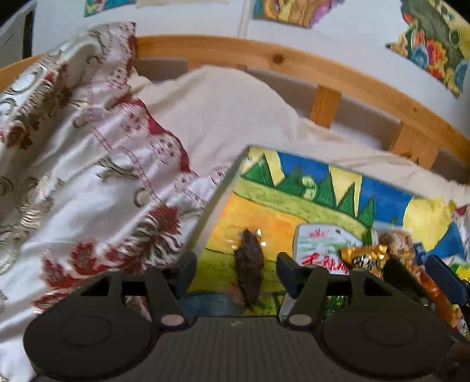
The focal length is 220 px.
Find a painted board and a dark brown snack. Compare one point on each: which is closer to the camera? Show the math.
Painted board: at (264, 214), depth: about 25.4 cm
Dark brown snack: at (249, 264), depth: about 20.1 cm
Comparison: 20.1 < 25.4
Closer: dark brown snack
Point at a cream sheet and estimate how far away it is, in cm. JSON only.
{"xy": [222, 111], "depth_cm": 32.2}
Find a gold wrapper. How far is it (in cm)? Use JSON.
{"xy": [364, 255], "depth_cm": 18.2}
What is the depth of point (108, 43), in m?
0.256
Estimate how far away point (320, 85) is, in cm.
33.4
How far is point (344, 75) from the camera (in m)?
0.306
